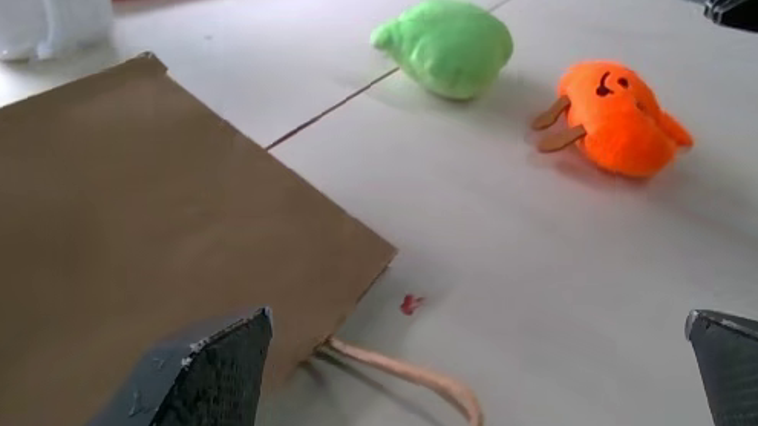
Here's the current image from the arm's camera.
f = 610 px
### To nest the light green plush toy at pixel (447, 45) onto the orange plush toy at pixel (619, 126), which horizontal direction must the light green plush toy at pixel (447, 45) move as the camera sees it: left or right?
Right

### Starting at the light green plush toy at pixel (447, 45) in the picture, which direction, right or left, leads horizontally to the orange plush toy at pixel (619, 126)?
Right

